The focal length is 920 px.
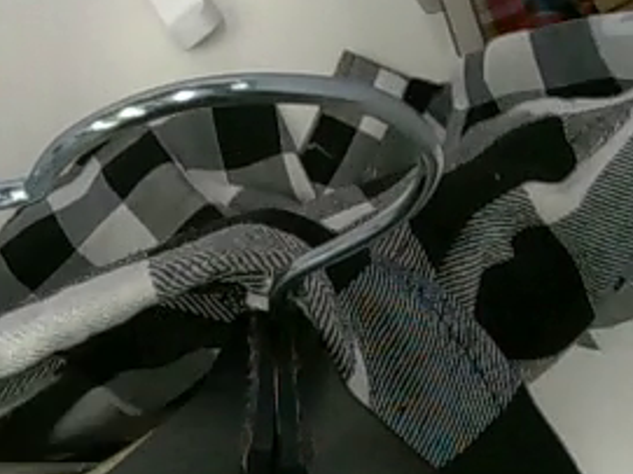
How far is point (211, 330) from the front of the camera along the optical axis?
0.142m

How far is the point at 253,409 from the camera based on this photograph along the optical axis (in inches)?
4.21

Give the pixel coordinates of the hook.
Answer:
(234,85)

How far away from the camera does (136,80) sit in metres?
0.579

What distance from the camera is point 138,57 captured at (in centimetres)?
58.2

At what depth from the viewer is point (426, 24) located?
1.782 ft

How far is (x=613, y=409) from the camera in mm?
482
